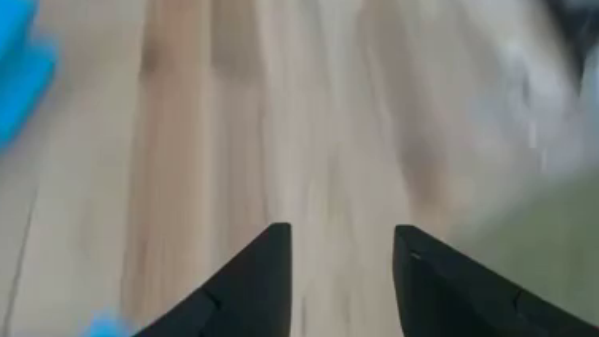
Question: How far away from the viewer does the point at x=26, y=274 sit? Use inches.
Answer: 9.1

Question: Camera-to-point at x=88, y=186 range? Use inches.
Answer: 10.2

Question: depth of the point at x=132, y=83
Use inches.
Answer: 11.7

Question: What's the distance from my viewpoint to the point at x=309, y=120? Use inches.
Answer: 13.3

